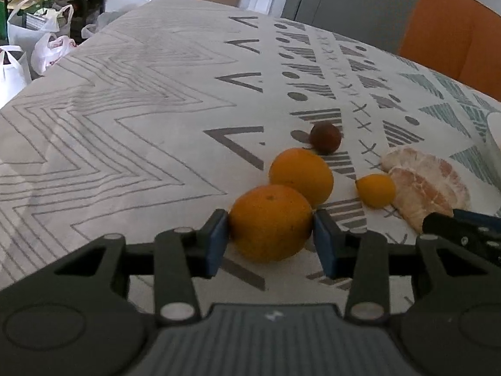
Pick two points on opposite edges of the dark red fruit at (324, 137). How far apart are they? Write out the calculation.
Actual span ~ 2.5 cm
Edge pixels: (311, 130), (339, 146)
Span in pixels = sqrt((339 - 311)**2 + (146 - 130)**2) = 32 px
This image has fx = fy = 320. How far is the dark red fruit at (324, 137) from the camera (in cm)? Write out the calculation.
Depth = focal length * actual span / span in pixels = 320 * 2.5 / 32 = 25.0 cm
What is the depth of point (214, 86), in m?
0.274
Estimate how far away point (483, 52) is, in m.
0.739
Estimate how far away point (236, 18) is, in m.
0.422
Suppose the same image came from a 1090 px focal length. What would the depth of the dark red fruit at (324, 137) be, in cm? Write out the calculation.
Depth = focal length * actual span / span in pixels = 1090 * 2.5 / 32 = 85.2 cm
